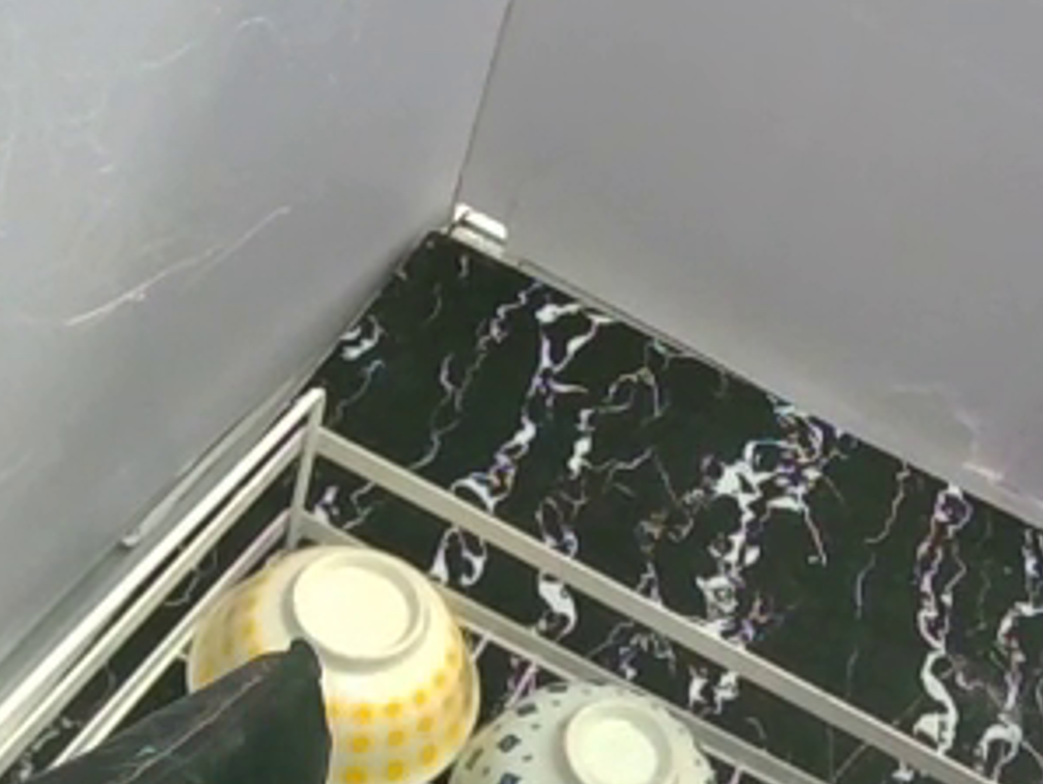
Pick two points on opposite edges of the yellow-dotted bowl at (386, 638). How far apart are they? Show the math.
Physical span ≈ 10.8 cm
Edges: (249, 582), (454, 756)
Span in pixels = √((454 - 249)² + (756 - 582)²) = 269 px
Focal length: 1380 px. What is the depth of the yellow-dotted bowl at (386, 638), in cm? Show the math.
Distance = focal length × physical span / span in pixels = 1380 × 10.8 / 269 = 55.4 cm
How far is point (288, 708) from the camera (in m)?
0.136
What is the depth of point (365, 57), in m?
0.659
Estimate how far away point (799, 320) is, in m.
0.877
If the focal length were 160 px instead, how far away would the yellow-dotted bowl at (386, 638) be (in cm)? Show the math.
Distance = focal length × physical span / span in pixels = 160 × 10.8 / 269 = 6.4 cm
